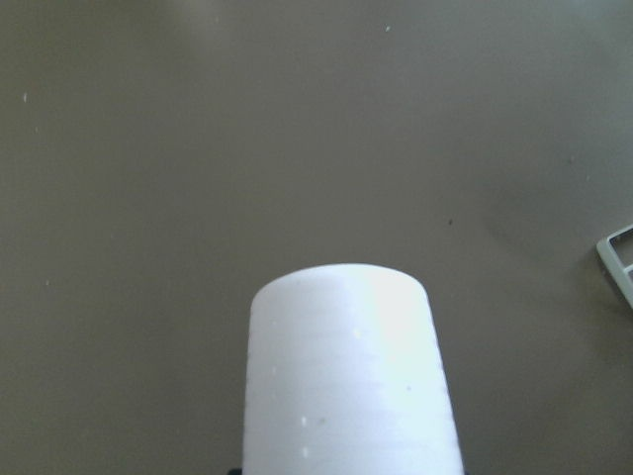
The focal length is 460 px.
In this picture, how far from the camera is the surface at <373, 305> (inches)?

That's 5.1 inches.

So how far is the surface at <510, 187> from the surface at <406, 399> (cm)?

Looks like 29.8 centimeters.

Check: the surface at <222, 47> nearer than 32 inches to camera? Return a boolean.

True

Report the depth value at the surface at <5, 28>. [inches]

Depth: 16.7 inches.

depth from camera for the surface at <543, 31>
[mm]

I'd say 400 millimeters.

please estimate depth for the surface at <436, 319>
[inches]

Looks like 13.7 inches.

